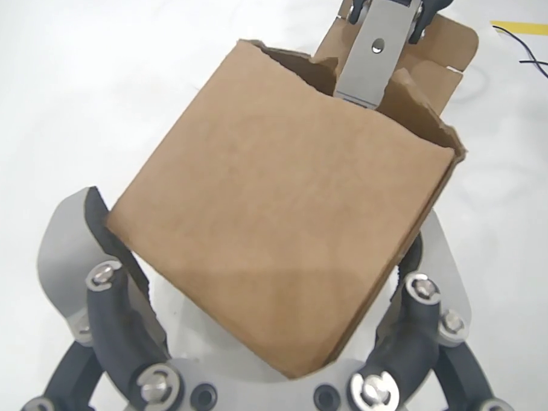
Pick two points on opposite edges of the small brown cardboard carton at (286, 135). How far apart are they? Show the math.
True size: about 9.8 cm
Edges: (209, 79), (417, 231)
Size in the image = sqrt((417 - 209)^2 + (231 - 79)^2) = 258 px
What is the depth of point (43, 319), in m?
0.15
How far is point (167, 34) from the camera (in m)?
0.29
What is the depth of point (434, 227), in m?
0.10
